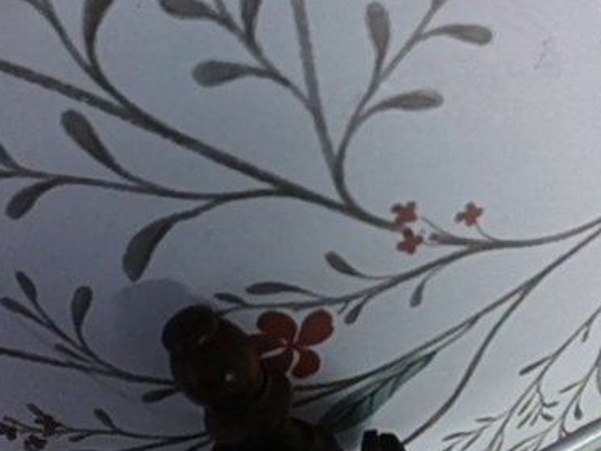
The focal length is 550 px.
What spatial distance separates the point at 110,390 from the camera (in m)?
0.085

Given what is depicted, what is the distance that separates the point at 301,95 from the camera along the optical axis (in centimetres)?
6.8

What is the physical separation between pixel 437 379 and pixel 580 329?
0.107 ft

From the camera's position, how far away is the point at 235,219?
0.074m

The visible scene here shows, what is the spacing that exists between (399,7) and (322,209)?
0.029m

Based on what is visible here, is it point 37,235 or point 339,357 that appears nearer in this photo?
point 37,235

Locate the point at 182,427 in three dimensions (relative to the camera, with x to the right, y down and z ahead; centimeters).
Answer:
(-2.1, 3.6, 9.2)

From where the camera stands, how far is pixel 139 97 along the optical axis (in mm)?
64

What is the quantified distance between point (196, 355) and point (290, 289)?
0.017 meters

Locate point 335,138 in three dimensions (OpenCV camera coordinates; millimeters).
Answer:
(5, -11, 71)

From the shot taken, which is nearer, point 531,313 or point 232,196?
point 232,196

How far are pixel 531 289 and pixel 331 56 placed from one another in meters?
0.056

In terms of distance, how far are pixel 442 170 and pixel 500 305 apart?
0.031 meters

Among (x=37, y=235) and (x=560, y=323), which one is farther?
(x=560, y=323)

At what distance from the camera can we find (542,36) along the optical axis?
70 millimetres

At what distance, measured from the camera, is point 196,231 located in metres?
0.074

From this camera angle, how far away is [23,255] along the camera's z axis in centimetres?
7.1

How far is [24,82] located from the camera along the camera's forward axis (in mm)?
60

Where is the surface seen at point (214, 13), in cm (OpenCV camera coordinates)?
(-1.0, -2.5, 6.1)

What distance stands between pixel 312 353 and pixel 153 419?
0.100 feet

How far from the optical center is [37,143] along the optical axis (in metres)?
0.064
